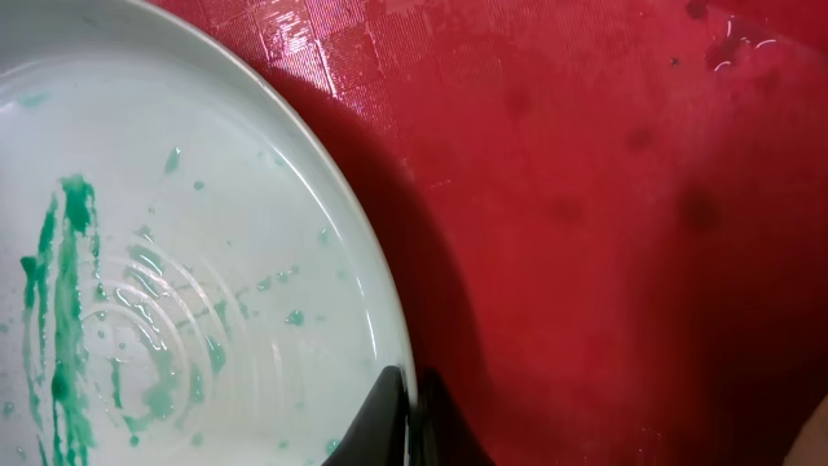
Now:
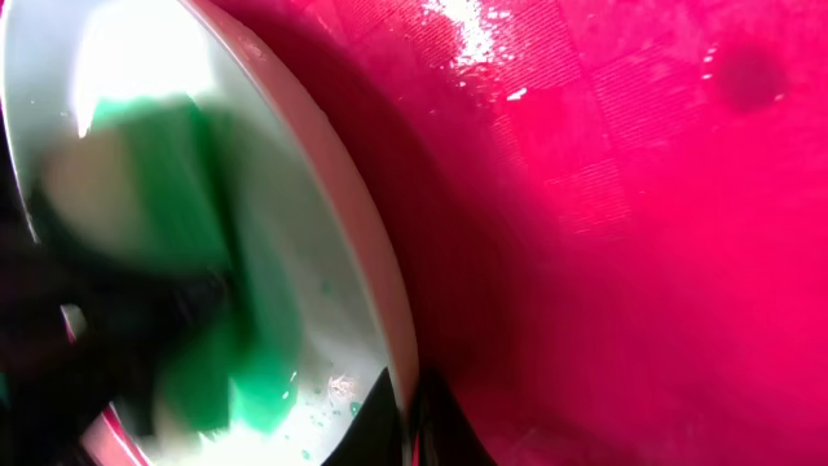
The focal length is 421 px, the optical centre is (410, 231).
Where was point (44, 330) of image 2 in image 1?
moved
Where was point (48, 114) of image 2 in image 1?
out of view
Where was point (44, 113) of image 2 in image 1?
out of view
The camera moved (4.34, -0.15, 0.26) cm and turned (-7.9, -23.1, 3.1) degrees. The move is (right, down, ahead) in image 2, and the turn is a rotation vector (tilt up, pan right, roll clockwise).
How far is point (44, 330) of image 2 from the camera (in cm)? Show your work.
In image 1: it moved, so can't triangulate
Depth by eye ≈ 9.1 cm
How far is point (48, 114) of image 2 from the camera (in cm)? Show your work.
In image 1: out of view, so can't triangulate
Depth by eye ≈ 12.9 cm
